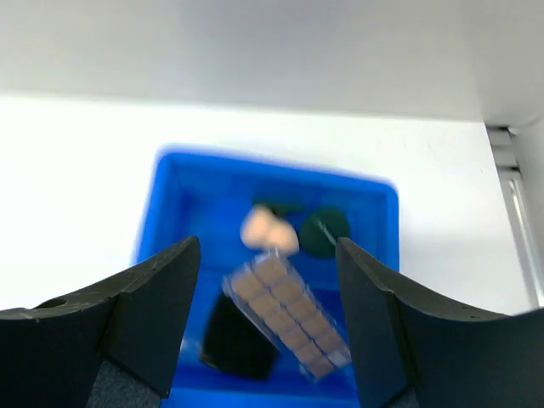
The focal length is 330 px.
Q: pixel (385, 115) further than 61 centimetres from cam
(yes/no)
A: No
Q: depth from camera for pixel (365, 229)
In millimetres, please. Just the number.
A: 320
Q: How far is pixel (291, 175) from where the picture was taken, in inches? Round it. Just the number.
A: 11
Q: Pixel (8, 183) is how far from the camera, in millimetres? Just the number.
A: 314
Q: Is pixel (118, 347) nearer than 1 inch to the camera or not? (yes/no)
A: No
